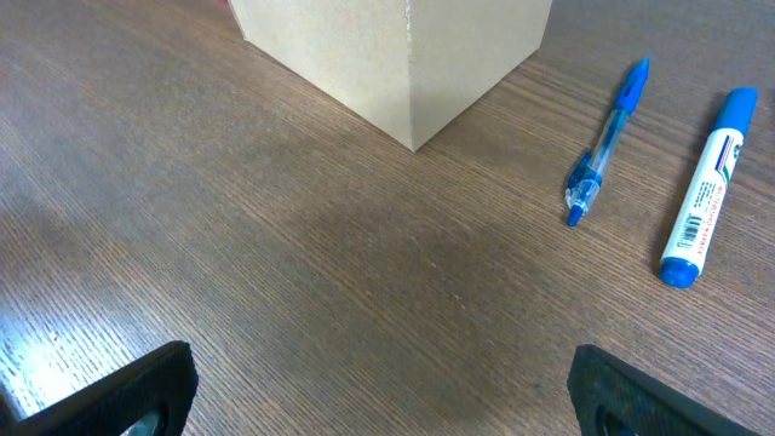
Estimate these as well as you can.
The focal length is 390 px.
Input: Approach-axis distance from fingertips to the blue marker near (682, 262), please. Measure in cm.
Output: 8.2
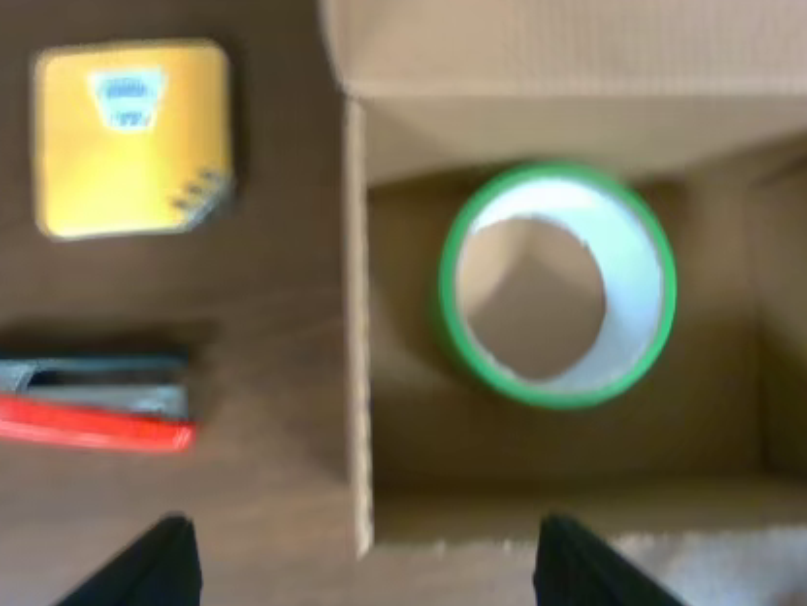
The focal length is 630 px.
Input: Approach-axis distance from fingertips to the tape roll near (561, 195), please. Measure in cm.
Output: 18.2
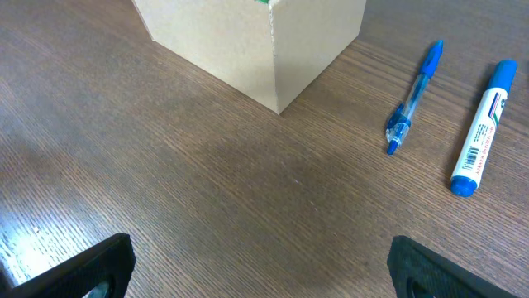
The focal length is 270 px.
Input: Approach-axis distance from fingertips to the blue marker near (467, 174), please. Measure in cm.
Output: 8.4
